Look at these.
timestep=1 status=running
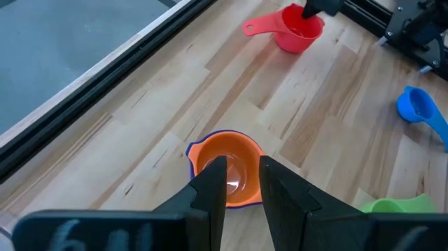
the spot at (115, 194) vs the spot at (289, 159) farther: the spot at (289, 159)
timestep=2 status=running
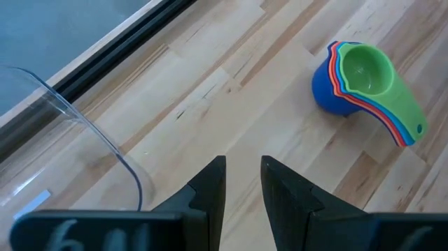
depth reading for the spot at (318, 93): 30.1 cm
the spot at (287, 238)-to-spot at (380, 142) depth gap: 24.0 cm
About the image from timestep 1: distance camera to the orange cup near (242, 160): 26.6 cm
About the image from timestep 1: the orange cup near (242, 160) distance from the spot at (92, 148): 18.1 cm
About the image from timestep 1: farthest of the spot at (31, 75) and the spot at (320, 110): the spot at (31, 75)
